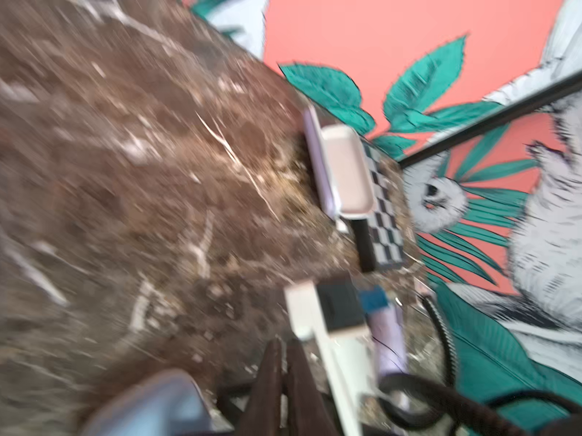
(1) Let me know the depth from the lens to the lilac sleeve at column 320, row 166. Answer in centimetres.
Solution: 39.1 cm
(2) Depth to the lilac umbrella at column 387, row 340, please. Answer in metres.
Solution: 0.407 m
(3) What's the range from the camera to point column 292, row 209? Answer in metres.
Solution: 0.385 m
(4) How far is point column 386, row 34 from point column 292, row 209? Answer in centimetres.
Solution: 37.6 cm
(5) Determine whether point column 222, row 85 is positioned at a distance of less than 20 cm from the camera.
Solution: no
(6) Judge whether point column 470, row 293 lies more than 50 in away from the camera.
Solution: no
